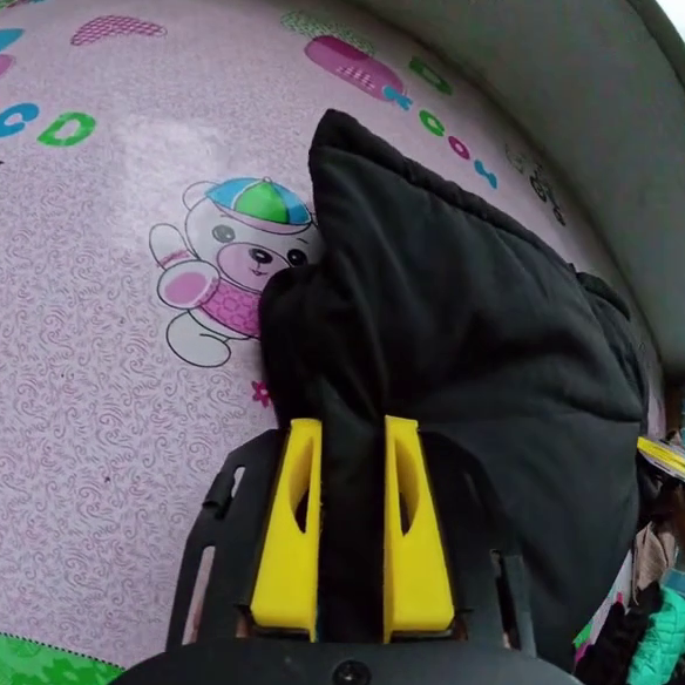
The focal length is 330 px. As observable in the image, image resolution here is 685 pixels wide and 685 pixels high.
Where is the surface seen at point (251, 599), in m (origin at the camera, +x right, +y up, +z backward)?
(-0.019, -0.052, -0.052)

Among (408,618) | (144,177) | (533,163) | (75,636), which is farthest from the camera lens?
(533,163)

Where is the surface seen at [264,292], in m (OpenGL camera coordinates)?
(-0.037, 0.025, -0.159)

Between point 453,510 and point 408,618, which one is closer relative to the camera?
point 408,618

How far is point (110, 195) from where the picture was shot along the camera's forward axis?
0.446 ft

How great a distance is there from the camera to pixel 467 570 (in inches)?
2.30

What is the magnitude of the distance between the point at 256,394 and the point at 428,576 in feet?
0.352

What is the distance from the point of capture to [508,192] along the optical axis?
35.3 centimetres

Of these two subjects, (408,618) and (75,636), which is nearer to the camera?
(408,618)

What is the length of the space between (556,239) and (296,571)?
0.504 metres

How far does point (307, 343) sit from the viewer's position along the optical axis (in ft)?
0.475

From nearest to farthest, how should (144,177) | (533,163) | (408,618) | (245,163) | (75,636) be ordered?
(408,618)
(75,636)
(144,177)
(245,163)
(533,163)

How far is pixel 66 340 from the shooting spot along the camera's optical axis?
0.361 ft

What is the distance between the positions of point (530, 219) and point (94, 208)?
16.82 inches

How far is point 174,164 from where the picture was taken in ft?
0.515

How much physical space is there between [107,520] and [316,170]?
183 mm

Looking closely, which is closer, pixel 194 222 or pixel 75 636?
pixel 75 636

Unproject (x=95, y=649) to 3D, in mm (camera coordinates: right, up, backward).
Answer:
(-107, -118, -71)

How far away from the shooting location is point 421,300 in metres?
0.156

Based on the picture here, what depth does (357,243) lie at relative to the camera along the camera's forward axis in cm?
15.0

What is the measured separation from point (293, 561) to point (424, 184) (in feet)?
0.619

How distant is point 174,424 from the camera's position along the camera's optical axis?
123 mm

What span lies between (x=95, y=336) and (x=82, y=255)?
0.041 meters
